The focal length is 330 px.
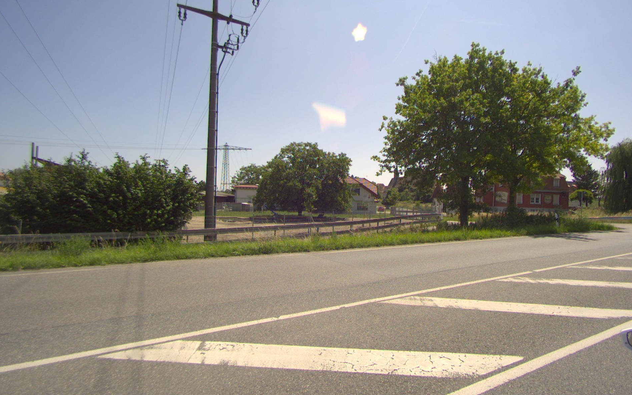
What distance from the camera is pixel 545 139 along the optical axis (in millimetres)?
20370

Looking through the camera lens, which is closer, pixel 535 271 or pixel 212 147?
pixel 535 271

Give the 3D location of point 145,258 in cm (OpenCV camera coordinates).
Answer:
(-399, 138, 771)

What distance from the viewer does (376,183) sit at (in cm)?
6905

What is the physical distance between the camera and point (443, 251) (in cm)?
1035

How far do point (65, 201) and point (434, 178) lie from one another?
23.4m

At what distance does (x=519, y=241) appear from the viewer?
12927 millimetres

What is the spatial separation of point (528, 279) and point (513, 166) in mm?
16805

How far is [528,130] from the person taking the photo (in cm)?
1888

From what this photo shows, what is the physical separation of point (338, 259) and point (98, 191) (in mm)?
12387

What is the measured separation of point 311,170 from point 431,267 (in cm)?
3718

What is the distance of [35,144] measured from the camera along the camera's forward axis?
90.7 ft

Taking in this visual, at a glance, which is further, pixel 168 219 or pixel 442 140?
pixel 442 140

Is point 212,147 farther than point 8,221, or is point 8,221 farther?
point 212,147

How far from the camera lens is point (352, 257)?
9011mm

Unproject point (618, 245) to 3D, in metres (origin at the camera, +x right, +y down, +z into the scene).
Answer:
(11.10, 1.69, 12.05)

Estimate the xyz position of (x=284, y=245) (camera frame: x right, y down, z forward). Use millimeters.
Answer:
(-929, 1389, 9861)

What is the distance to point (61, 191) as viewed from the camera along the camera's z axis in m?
14.5

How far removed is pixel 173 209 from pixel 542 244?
15944mm

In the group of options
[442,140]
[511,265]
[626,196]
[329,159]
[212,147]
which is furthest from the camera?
[626,196]

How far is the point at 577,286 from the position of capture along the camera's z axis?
6.17 metres

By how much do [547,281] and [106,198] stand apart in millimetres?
16596

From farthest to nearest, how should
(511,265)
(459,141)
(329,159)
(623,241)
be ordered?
(329,159) > (459,141) > (623,241) > (511,265)
